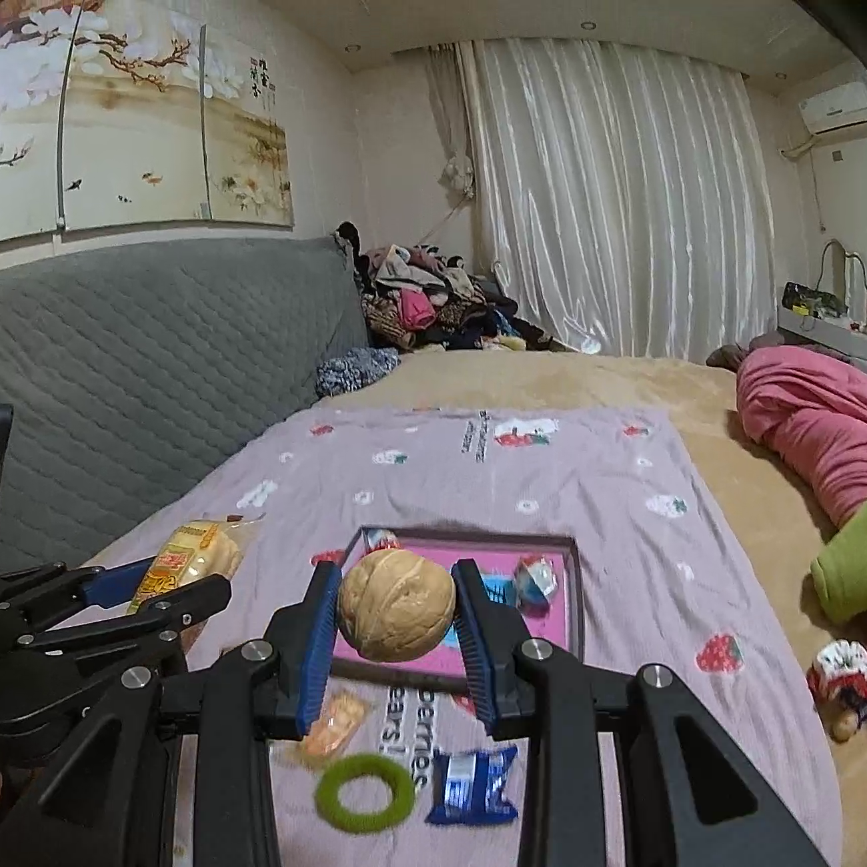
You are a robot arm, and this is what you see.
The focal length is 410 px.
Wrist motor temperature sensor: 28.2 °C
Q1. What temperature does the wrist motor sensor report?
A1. 28.2 °C

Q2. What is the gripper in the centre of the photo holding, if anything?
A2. A walnut

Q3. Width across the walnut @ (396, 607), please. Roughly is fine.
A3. ~3 cm

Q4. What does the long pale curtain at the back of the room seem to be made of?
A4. Shiny fabric

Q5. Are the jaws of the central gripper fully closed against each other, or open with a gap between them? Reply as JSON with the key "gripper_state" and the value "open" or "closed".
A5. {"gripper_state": "open"}

